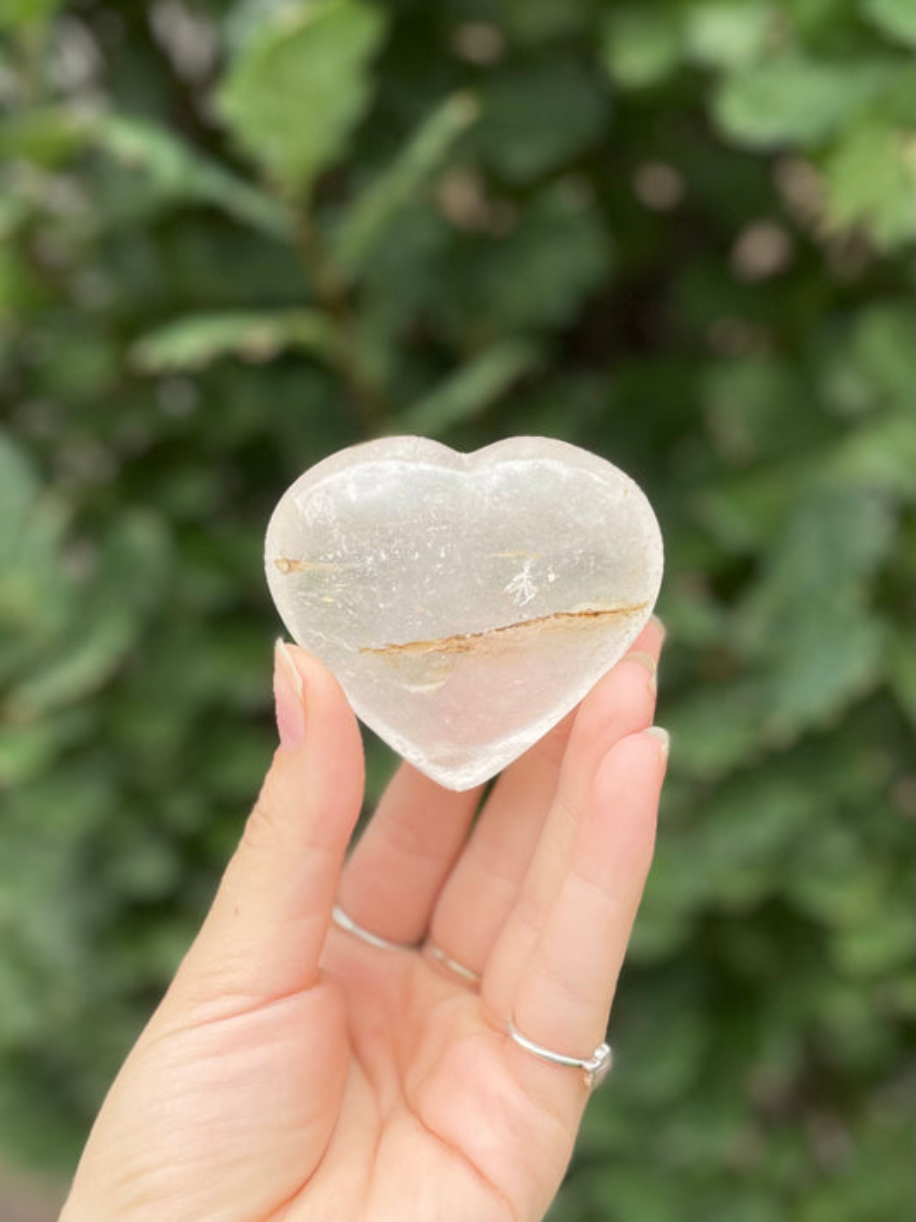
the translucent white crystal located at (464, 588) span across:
62 mm
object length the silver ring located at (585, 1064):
18 mm
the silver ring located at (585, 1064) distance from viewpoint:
297 mm
